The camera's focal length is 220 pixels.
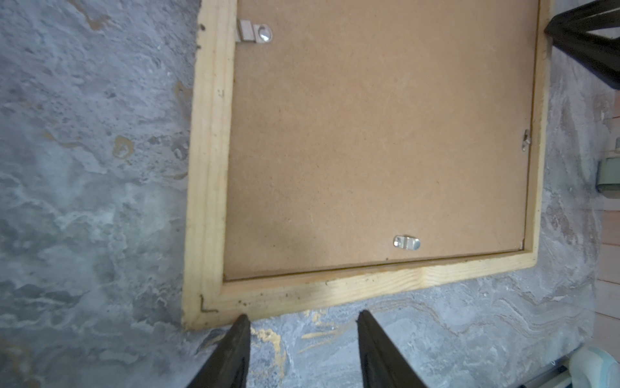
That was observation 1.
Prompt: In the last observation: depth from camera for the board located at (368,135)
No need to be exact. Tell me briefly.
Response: The board located at (368,135) sits 0.14 meters from the camera.

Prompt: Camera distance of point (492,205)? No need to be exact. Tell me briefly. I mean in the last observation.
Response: Point (492,205) sits 0.20 meters from the camera.

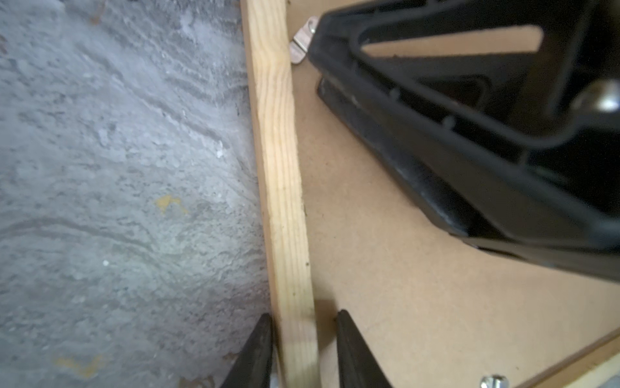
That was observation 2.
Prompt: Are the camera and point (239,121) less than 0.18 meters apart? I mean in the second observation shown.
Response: yes

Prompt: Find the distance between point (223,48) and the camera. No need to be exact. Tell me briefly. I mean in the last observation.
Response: The z-distance from the camera to point (223,48) is 0.09 meters.

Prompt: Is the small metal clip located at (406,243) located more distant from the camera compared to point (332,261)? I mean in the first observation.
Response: yes

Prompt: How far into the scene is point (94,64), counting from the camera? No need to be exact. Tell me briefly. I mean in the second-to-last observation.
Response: From the lens, point (94,64) is about 0.09 meters away.

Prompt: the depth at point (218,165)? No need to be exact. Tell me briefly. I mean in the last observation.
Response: The camera's distance to point (218,165) comes out to 0.09 meters.

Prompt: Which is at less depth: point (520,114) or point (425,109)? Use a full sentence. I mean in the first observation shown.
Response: Of point (520,114) and point (425,109), nearest the camera position is point (425,109).

